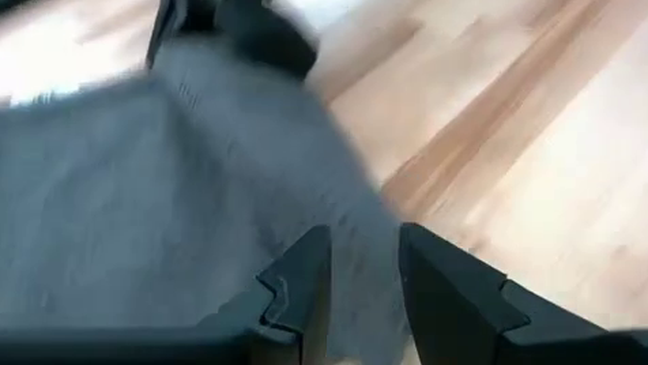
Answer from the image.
Query: Find the distance between pixel (493, 195) and the camera. Report lengths in inches.
Result: around 9.0 in
Query: Need to know the nearer one: pixel (287, 42) or pixel (445, 298).
Result: pixel (445, 298)
Query: What is the distance between the camera and pixel (470, 247) (inches)?
Result: around 8.4 in
Query: Measure pixel (445, 298) to pixel (512, 196), straight line. Report lengths in inches.
Result: around 6.6 in
Query: Give the depth of pixel (448, 327) relative to the camera. Report lengths in inches.
Result: around 3.0 in
Query: Estimate the real-world distance between pixel (390, 104) and pixel (493, 195). Report lengths in inches.
Result: around 3.5 in
Query: Give me the range from the camera to pixel (512, 196). Report lengths in inches.
Result: around 8.9 in
